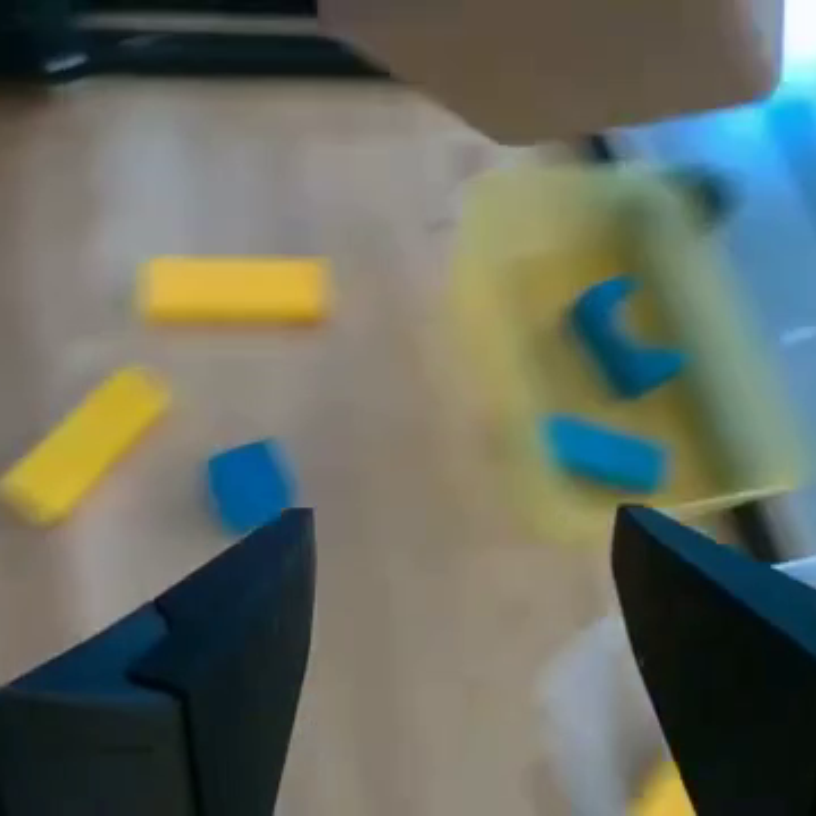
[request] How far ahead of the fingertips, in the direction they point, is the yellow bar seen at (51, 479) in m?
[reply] 0.188 metres
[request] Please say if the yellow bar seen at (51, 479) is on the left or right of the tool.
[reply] left
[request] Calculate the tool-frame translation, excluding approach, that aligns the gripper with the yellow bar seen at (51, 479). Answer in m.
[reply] 0.163 metres left, 0.083 metres down
